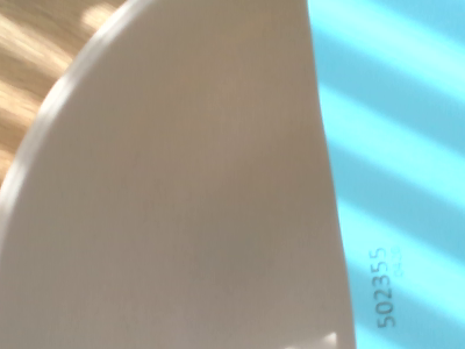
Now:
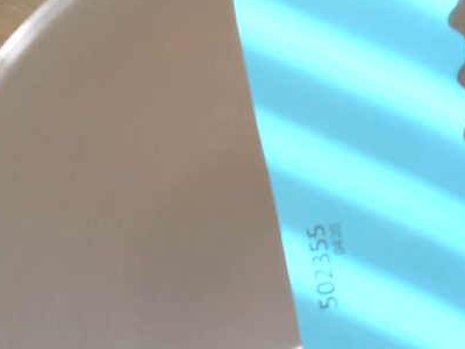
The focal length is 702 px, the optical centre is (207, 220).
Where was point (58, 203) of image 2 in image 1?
[124, 182]
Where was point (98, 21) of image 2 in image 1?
[185, 11]
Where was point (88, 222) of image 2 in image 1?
[148, 203]
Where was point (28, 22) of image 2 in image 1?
[124, 8]
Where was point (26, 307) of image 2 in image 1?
[88, 280]
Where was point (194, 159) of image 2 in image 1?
[248, 149]
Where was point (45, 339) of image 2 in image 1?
[103, 311]
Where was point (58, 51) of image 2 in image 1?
[146, 37]
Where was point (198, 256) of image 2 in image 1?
[244, 242]
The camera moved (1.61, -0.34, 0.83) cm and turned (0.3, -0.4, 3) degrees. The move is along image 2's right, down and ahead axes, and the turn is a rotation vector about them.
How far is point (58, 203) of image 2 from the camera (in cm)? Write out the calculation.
Same point in image 1: (124, 182)
Lens distortion: small
Corrected for the turn = (124, 182) rotated by (-0.3, 0.4, -3) degrees = (127, 190)
Shift in x = 127 - 58 = 69 px
Pixels from centre = 127 - 207 = -80 px
Depth = (focal length * move right - pixels from centre * move ahead) / shift = (702 * 1.61 - (-80) * 0.83) / 69 = (1130.22 - (-66.4)) / 69 = 1196.62 / 69 = 17.3 cm
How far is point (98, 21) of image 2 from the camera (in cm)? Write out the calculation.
Same point in image 1: (185, 11)
Lens distortion: small
Corrected for the turn = (185, 11) rotated by (-0.3, 0.4, -3) degrees = (179, 16)
Shift in x = 179 - 98 = 81 px
Pixels from centre = 179 - 207 = -28 px
Depth = (focal length * move right - pixels from centre * move ahead) / shift = (702 * 1.61 - (-28) * 0.83) / 81 = (1130.22 - (-23.24)) / 81 = 1153.46 / 81 = 14.2 cm
